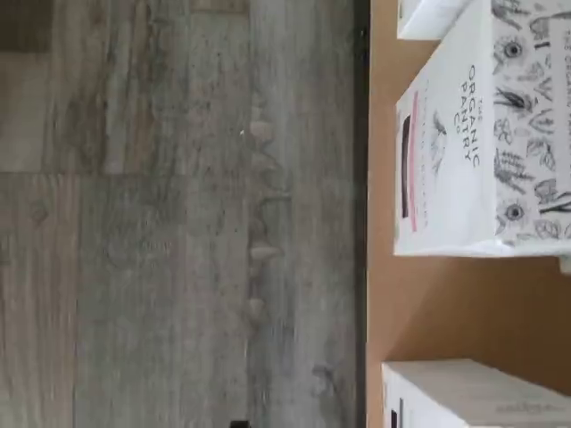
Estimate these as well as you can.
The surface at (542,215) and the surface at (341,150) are 28 centimeters apart.
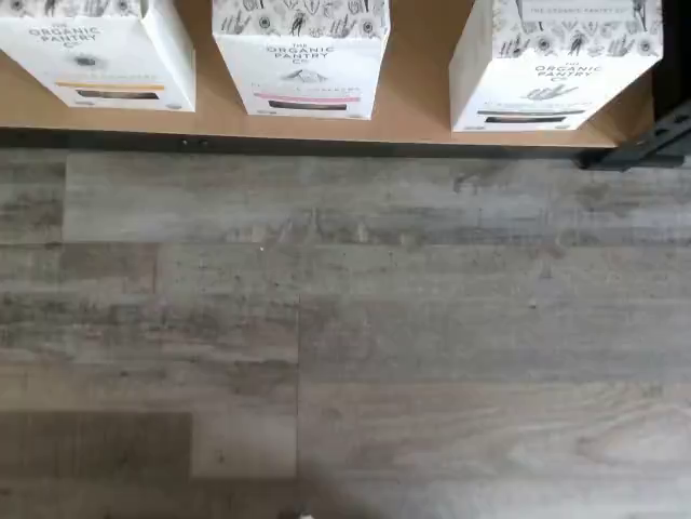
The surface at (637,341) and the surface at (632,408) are 7 centimeters apart.
